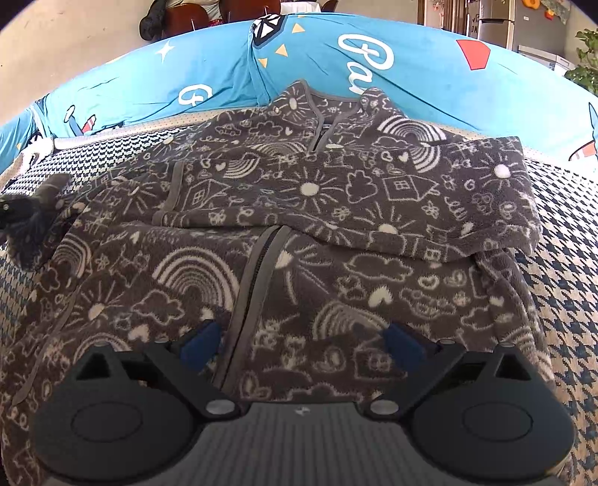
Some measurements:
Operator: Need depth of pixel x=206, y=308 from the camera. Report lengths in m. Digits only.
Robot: 0.155
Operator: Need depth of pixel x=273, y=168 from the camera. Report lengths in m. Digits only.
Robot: 0.259
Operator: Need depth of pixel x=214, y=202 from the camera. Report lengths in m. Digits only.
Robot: 0.217
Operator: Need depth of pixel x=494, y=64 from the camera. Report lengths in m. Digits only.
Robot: 0.274
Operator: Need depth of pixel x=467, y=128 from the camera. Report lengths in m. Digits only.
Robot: 0.341
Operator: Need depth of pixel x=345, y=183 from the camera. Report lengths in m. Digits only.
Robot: 0.237
